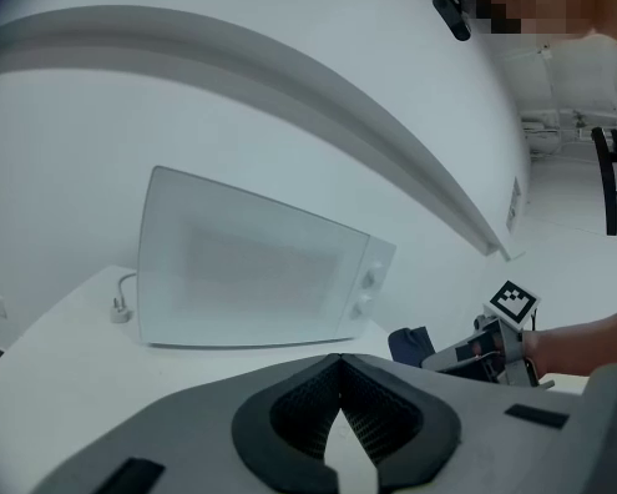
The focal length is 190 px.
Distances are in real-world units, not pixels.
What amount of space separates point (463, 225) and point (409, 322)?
34.61 inches

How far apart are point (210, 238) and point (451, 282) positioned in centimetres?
169.3

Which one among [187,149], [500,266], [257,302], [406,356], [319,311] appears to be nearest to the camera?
[406,356]

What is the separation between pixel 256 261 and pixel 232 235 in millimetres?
51

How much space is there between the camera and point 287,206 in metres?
0.28

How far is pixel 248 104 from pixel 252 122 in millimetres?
72

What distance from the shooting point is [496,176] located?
1.01m

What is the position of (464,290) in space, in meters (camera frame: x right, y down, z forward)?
(1.491, 0.399, 1.407)

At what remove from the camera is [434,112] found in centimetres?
66.0

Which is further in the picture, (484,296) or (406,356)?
(484,296)

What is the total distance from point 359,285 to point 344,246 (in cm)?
9.8

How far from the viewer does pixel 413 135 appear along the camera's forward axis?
2.105 ft

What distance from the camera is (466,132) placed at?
773 mm

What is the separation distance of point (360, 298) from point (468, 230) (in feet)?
4.86

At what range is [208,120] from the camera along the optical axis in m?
0.55

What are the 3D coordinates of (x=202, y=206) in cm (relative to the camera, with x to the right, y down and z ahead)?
(-13.5, -5.2, 22.9)

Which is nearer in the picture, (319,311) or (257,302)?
(257,302)

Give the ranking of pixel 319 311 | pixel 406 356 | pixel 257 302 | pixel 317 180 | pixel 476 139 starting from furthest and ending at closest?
pixel 476 139 → pixel 317 180 → pixel 319 311 → pixel 257 302 → pixel 406 356

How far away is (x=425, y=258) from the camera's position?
1.06 meters

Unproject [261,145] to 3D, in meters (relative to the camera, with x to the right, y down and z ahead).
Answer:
(-0.171, -0.354, 0.625)

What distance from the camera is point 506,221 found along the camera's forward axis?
4.101 ft

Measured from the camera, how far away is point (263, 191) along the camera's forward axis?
66.1 cm

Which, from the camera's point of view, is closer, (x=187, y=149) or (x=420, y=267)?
(x=187, y=149)
